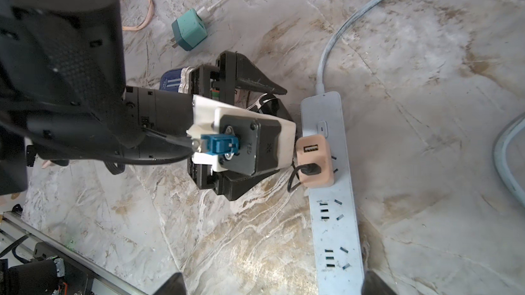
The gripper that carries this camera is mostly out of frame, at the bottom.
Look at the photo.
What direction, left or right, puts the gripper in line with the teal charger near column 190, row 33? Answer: left
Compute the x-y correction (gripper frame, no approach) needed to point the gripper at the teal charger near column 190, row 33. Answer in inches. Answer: left 5.2 in, up 4.1 in
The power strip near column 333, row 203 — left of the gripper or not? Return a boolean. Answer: false
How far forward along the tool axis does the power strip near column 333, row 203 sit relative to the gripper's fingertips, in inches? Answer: 4.3 in
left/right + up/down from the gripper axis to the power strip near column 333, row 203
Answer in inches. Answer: right 2.2 in, down 1.6 in
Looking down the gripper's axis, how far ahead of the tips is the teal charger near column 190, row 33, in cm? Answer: 31.8 cm
